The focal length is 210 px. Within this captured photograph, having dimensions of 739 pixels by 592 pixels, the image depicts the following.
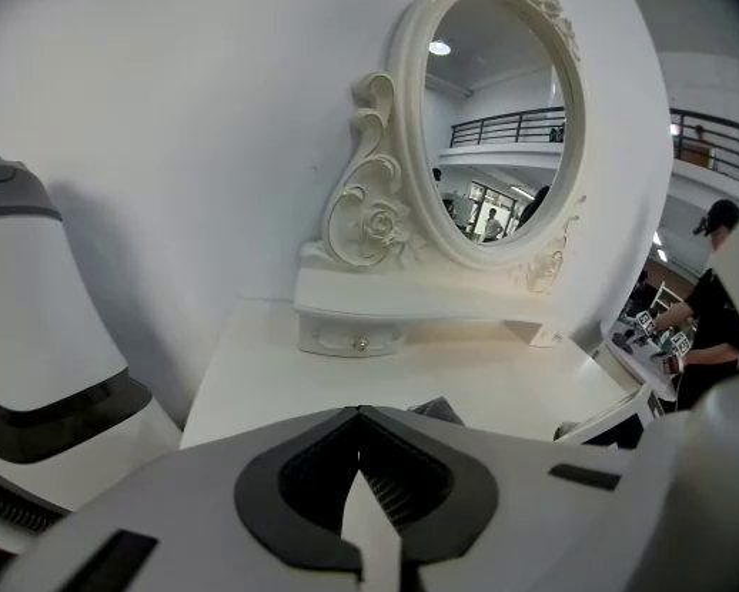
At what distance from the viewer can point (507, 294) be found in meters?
0.51

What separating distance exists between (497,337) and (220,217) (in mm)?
643

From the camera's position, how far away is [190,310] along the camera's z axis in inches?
14.53

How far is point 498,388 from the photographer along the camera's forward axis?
0.33 metres

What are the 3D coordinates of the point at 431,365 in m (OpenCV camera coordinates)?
(0.107, 0.119, 0.352)

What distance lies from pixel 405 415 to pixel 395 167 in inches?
13.24

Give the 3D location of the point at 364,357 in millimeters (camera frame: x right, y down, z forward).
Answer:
(-8, 98, 336)

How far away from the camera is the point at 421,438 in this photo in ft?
0.24

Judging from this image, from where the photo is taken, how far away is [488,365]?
385 mm

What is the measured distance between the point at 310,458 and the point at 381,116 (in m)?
0.39

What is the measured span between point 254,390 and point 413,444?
0.24m

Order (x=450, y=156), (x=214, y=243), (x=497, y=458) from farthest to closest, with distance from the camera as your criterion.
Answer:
(x=450, y=156)
(x=214, y=243)
(x=497, y=458)

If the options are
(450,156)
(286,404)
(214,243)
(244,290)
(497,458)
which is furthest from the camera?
(450,156)

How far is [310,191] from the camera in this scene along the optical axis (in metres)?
0.34

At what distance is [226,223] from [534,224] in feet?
2.25

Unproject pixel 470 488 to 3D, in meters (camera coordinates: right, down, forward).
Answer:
(0.029, 0.053, 0.044)

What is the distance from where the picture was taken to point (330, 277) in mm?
360

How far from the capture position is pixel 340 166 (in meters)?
0.33

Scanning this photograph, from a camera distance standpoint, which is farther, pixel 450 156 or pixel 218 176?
pixel 450 156

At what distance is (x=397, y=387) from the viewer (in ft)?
0.97

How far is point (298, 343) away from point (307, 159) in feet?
0.97

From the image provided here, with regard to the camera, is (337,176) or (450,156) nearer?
(337,176)
